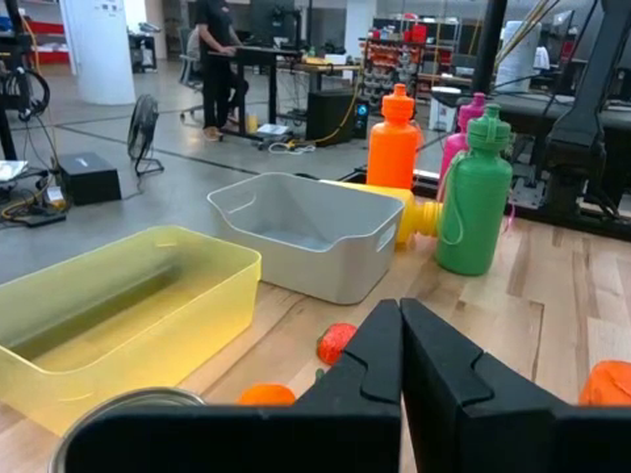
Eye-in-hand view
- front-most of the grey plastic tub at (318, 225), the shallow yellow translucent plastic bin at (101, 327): the shallow yellow translucent plastic bin
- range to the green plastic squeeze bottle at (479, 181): 467 millimetres
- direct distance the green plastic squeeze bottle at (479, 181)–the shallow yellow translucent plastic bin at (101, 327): 392 millimetres
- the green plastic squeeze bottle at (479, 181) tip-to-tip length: 195 millimetres
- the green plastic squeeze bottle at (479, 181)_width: 71 millimetres
